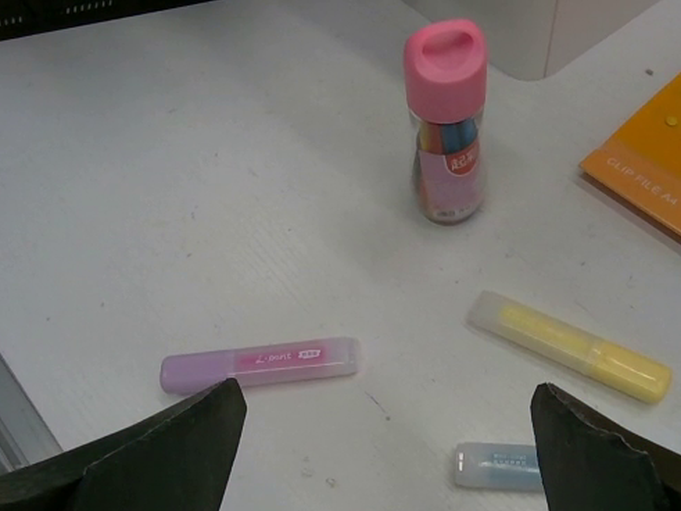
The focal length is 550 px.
### Turning the photo 90 degrees so its right edge becomes the bottom, would the pink highlighter near column 260, row 364 be below or above the gripper?
above

### For an arm entering from the left edge of the camera's view, which of the pink highlighter near column 260, row 364 or the blue highlighter near column 495, row 465 is first in line?
the pink highlighter

### Where, right or left, would the blue highlighter near column 495, row 465 be in a left-right mirrored copy of the picture?
left

